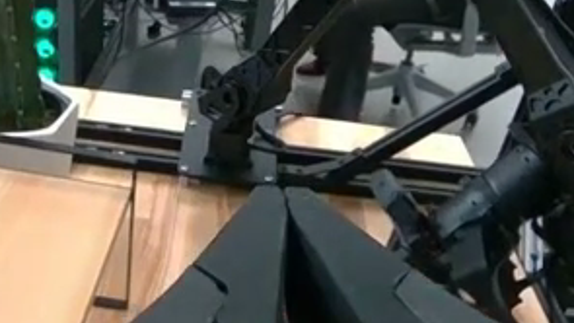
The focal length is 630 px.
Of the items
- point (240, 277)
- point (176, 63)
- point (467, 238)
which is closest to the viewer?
point (240, 277)

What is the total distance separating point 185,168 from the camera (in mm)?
802

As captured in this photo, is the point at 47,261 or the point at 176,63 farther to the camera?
the point at 176,63

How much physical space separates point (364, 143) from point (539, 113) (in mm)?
426

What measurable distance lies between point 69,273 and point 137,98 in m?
0.514

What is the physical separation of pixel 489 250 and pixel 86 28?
194.6 centimetres

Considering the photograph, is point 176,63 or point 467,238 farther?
point 176,63

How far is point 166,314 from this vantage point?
0.064m

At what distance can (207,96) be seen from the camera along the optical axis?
0.815 meters

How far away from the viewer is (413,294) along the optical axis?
7.1cm

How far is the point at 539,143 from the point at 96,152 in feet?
1.707

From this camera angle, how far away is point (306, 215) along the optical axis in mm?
94

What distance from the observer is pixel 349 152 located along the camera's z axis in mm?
850

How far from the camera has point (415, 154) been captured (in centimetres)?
92.8

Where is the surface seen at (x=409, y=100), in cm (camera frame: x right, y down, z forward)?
(51.9, -26.7, 274.1)

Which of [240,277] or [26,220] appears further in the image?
[26,220]

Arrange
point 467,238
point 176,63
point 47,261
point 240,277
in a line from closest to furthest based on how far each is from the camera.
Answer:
point 240,277 < point 47,261 < point 467,238 < point 176,63

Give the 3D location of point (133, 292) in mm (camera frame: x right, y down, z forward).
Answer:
(-160, 135, 652)

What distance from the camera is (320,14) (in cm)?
66.6

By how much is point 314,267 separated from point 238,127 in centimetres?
71.9

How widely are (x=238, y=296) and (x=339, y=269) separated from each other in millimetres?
14

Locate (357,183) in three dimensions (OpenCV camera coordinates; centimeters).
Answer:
(9.0, 2.8, 84.5)

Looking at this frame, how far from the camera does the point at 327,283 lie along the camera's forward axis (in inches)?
3.04
